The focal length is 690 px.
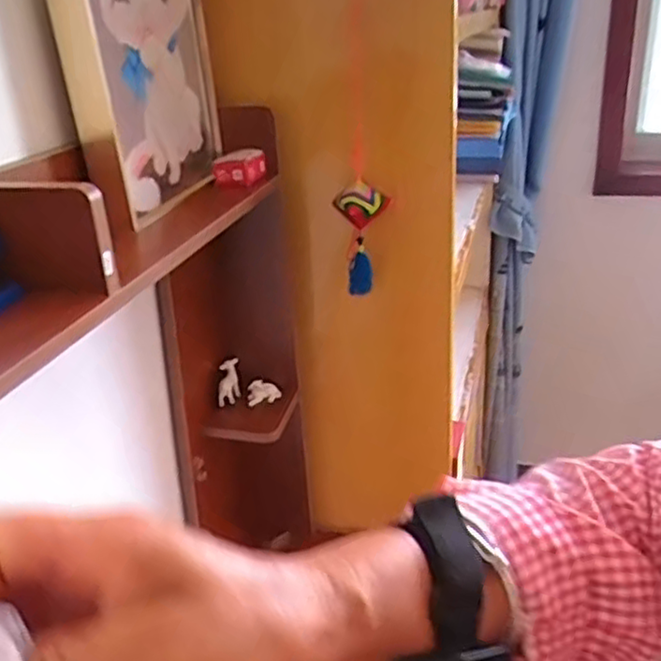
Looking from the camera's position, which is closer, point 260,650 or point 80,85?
point 260,650

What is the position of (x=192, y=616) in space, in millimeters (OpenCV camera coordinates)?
(-41, 85, 206)

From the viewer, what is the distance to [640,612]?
30.0 cm

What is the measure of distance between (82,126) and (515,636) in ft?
1.59

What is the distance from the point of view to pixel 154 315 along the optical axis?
2.431 ft

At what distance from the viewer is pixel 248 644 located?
8.31 inches

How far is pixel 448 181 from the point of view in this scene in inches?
29.75

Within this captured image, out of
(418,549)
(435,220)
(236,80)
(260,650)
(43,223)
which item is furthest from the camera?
(236,80)

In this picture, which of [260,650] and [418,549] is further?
[418,549]

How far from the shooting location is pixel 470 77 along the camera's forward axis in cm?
122.5

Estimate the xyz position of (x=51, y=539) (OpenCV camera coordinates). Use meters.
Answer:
(-0.083, 0.062, 0.206)

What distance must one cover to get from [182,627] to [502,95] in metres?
1.16

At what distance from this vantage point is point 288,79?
842 mm

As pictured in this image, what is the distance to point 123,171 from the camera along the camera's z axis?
579 millimetres

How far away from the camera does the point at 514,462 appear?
196.5cm

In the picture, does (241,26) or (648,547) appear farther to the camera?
(241,26)

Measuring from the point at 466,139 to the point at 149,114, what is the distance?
0.78 metres

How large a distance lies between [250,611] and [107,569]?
1.80 inches

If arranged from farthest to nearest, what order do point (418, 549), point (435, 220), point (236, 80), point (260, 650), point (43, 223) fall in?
point (236, 80)
point (435, 220)
point (43, 223)
point (418, 549)
point (260, 650)

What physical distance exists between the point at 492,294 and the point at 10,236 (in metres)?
1.30

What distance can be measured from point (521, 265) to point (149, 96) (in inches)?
45.57

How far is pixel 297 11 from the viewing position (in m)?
0.75

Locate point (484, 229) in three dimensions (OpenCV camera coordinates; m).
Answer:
(0.328, -0.214, 1.477)
